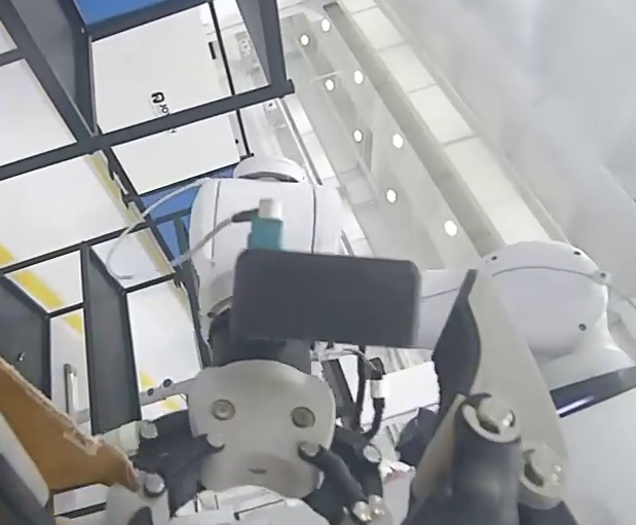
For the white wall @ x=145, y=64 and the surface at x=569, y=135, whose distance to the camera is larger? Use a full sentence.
Depth comparison of the white wall @ x=145, y=64 and the surface at x=569, y=135: the farther is the surface at x=569, y=135.

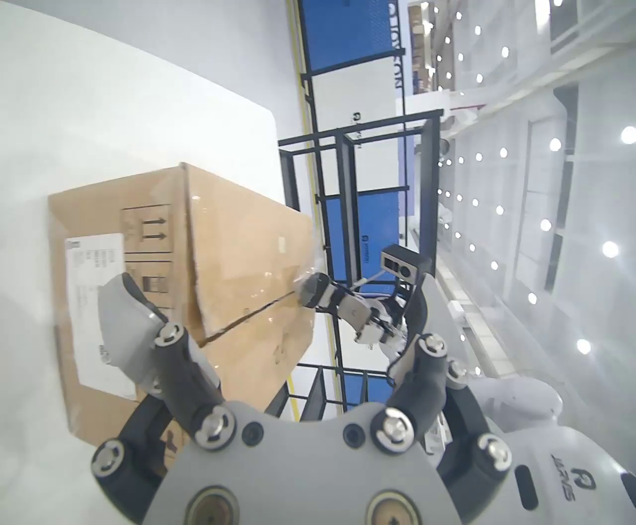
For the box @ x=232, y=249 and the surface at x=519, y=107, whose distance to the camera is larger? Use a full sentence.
Depth comparison of the box @ x=232, y=249 and the surface at x=519, y=107: the farther is the surface at x=519, y=107.

